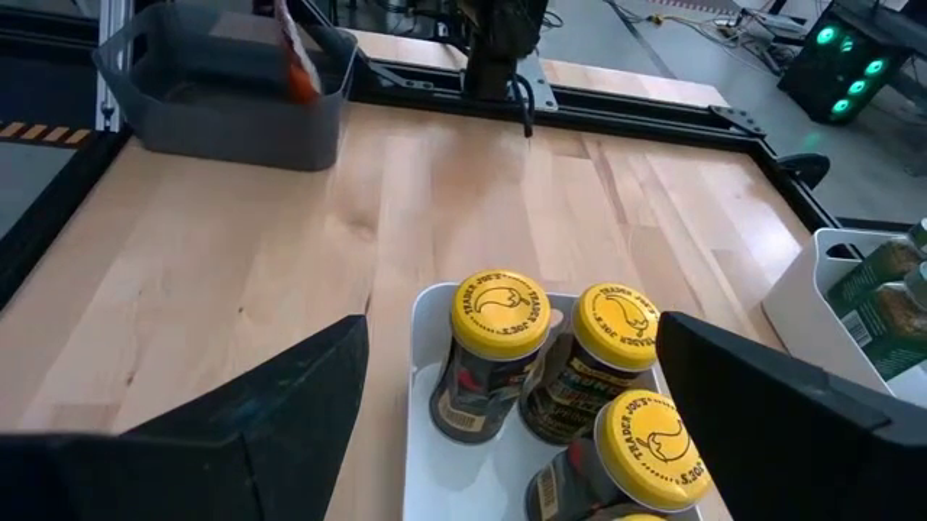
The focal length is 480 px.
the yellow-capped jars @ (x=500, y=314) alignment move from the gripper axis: right by 1 cm, then down by 5 cm
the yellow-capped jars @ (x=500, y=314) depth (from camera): 23 cm
